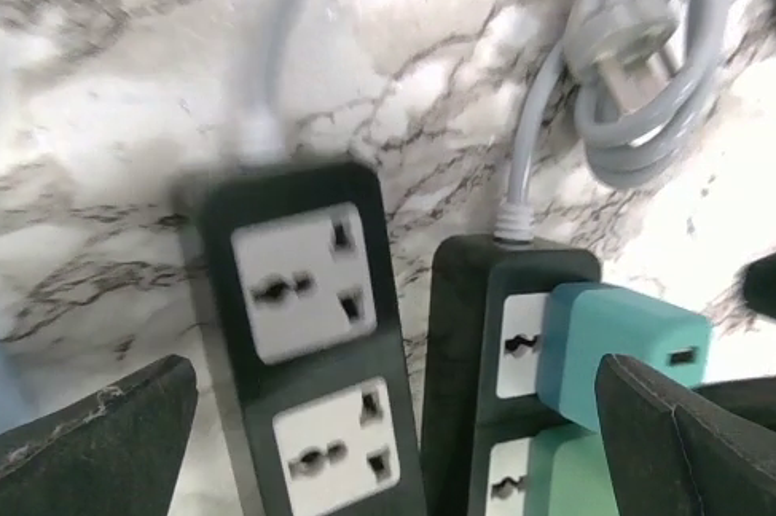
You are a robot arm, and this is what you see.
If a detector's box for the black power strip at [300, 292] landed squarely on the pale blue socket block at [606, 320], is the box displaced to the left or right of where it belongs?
Right
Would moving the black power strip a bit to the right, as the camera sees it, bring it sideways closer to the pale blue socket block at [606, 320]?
Yes
